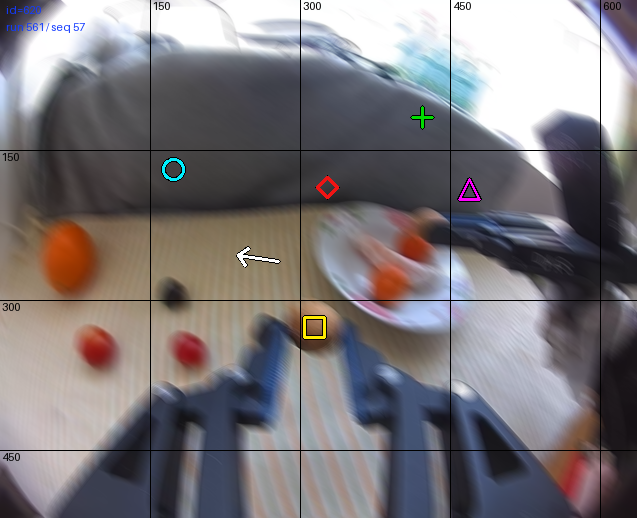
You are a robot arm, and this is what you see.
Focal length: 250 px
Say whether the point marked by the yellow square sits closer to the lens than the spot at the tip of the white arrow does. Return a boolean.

True

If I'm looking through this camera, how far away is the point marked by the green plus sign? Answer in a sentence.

The point marked by the green plus sign lies at roughly 24.0 cm from the camera.

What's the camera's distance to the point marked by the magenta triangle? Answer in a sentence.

Relative to the camera, the point marked by the magenta triangle sits at a depth of 33.6 cm.

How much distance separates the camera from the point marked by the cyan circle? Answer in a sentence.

Relative to the camera, the point marked by the cyan circle sits at a depth of 20.9 cm.

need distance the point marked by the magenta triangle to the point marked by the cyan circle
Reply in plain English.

Straight-line distance, the point marked by the magenta triangle to the point marked by the cyan circle: 42.3 cm.

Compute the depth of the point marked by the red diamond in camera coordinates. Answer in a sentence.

The picture puts the point marked by the red diamond at a depth of 28.5 cm.

